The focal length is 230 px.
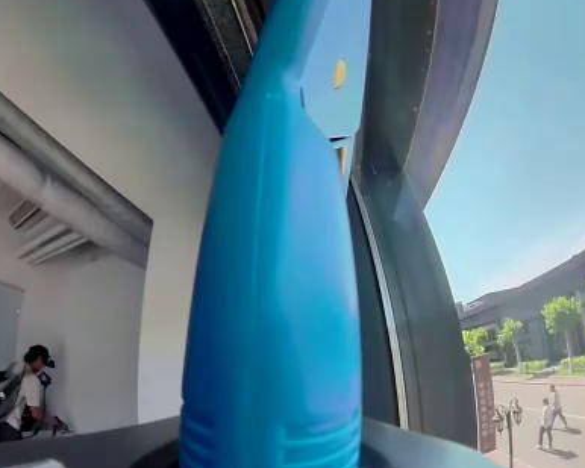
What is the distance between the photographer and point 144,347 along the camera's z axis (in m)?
0.303

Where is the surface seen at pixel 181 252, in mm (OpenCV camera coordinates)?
(-199, 27, 384)

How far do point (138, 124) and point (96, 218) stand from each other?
66.4cm

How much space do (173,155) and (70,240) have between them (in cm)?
242.6

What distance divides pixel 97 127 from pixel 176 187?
157 mm

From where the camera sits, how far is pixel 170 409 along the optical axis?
0.248 meters

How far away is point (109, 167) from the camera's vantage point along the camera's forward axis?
0.306 metres

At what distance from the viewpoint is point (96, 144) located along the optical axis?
0.875 ft

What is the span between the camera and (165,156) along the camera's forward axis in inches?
12.61

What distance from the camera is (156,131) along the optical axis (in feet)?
0.926

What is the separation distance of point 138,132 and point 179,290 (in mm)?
248

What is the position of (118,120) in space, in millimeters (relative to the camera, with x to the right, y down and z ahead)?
(-220, -162, 252)

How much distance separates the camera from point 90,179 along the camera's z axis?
504mm

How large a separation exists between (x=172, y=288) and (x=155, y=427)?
0.339 m

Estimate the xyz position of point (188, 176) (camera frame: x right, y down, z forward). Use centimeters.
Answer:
(-16.7, -10.0, 36.2)

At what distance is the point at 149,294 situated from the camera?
35.3cm

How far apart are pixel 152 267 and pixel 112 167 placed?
7.41 inches

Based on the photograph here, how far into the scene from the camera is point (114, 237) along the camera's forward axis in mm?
775
